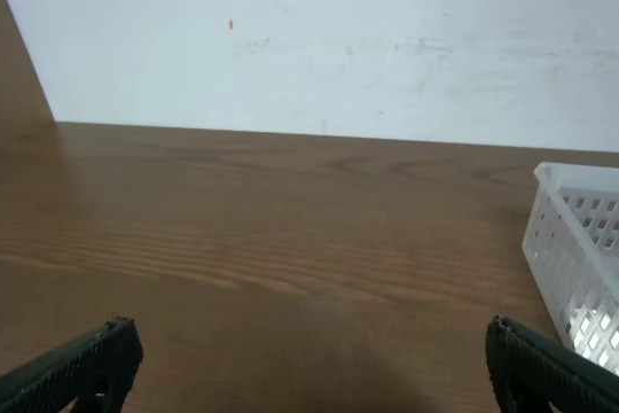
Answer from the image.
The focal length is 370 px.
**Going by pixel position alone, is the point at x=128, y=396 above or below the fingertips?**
below

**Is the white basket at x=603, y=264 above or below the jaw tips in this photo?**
above

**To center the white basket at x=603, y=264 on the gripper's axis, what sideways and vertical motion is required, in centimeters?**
19 centimeters right; 7 centimeters down

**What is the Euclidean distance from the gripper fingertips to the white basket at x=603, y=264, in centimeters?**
24 centimeters

